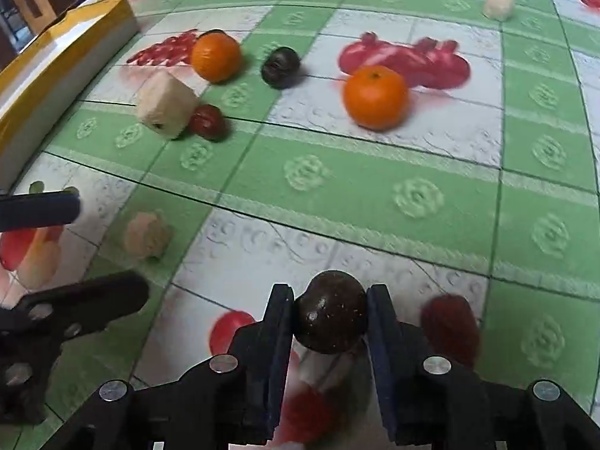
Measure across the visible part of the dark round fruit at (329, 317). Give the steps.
Real span: about 2.9 cm
Edge pixels: (329, 269), (329, 355)
Span in pixels = 355 - 269 = 86 px
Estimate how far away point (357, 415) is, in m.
0.118
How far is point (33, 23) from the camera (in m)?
1.621
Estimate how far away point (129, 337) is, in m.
0.144
